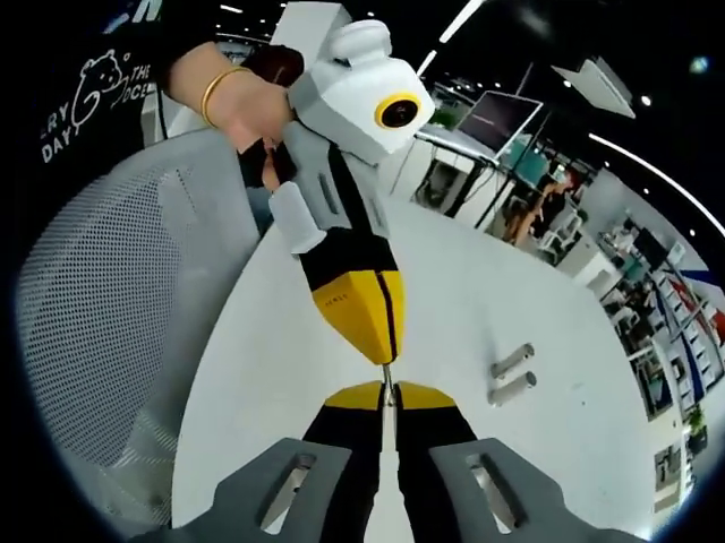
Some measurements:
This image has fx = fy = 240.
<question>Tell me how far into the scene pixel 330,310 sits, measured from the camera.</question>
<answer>About 10.8cm from the camera.</answer>
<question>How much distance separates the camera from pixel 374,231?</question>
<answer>Close to 13.7cm.</answer>
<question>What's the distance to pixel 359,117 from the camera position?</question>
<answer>Its depth is about 10.9cm.</answer>
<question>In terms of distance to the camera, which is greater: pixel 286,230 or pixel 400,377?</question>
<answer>Pixel 400,377 is further.</answer>
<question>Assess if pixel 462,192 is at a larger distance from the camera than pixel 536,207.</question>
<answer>No.</answer>
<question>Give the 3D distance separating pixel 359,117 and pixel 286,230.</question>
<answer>It's about 7.3cm.</answer>
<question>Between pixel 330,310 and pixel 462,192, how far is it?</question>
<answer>Somewhere around 86.3cm.</answer>
